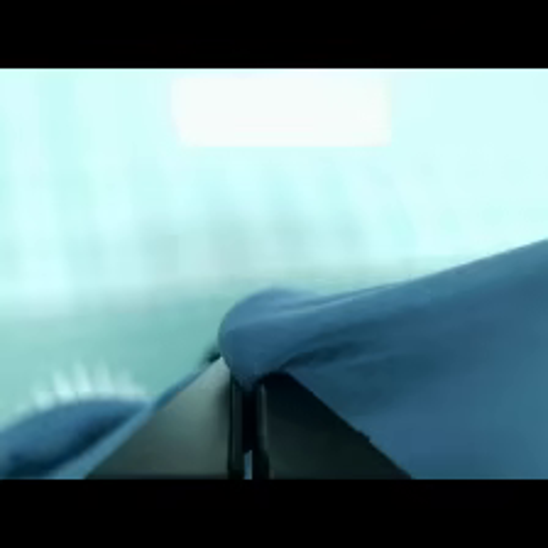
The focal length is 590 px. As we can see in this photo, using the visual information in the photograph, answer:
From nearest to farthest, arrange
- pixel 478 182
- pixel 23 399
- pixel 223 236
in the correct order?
pixel 23 399 < pixel 223 236 < pixel 478 182

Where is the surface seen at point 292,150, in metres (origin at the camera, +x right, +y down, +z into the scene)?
(0.045, -0.162, 0.716)

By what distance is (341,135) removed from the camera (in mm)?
752

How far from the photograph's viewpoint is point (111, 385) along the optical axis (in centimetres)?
53.1

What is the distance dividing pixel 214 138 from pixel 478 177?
37.8cm

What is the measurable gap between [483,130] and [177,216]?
0.494m

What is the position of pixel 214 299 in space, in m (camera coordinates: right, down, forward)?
(-0.042, 0.016, 0.604)

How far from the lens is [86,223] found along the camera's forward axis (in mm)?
588

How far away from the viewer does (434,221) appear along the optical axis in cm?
75.2

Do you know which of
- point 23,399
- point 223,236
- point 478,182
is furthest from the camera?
point 478,182

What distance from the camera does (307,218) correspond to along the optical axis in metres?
0.686

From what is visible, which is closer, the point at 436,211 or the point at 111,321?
the point at 111,321

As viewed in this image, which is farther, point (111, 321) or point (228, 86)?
point (228, 86)

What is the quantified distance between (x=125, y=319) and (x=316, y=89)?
40.8cm

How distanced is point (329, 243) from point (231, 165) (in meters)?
0.145

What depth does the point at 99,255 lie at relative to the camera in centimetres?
57.9

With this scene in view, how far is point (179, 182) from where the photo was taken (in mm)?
647

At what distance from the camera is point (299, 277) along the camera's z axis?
65.1cm

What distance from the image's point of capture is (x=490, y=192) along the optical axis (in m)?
0.810

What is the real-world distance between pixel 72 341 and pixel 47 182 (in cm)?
17.1

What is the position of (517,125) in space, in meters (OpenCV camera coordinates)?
(0.395, -0.238, 0.884)

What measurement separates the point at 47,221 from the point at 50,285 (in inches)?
2.67
